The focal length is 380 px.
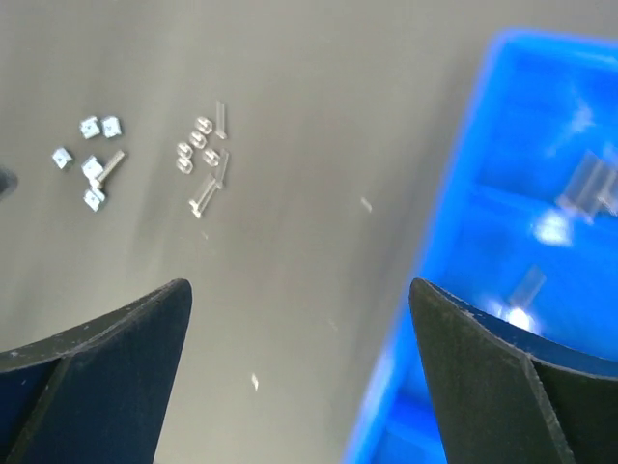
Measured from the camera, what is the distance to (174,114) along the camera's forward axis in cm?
37.6

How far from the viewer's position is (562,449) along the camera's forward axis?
6.4 cm

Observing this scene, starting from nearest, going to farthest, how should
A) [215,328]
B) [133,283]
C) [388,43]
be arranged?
[388,43], [215,328], [133,283]

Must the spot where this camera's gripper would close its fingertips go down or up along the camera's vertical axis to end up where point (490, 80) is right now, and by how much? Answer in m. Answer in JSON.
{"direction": "up", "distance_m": 0.112}

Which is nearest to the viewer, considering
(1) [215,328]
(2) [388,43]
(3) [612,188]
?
(3) [612,188]

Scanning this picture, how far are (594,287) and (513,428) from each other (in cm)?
25.3

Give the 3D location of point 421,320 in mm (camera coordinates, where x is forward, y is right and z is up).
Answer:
(133, 40, -30)

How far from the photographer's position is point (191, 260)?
362mm

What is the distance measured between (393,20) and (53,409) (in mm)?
353

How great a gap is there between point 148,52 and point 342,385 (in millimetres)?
377

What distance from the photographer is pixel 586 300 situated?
26.9 centimetres

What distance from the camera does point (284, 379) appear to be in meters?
0.33

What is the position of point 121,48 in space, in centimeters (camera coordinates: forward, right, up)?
(39.9, -20.0, 19.8)

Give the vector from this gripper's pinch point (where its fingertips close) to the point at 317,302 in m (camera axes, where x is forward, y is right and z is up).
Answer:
(0.177, 0.011, -0.037)

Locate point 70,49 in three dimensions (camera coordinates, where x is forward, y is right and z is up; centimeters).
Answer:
(41.7, -26.6, 20.7)

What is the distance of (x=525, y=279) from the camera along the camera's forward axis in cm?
28.0

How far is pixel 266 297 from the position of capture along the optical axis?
0.34 m

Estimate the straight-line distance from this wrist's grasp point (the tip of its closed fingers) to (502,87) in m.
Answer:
0.18

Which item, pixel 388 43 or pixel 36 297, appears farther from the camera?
pixel 36 297

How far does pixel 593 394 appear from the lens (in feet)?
0.18

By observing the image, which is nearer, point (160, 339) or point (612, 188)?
point (160, 339)

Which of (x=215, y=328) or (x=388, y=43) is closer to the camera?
(x=388, y=43)

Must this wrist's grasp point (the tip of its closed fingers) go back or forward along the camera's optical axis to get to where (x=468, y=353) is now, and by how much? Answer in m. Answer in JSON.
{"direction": "back", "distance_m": 0.053}

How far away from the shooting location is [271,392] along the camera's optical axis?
33.3 cm

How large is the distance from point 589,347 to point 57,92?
0.56 m

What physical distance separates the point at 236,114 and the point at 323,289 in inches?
7.21

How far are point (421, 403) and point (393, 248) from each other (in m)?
0.12
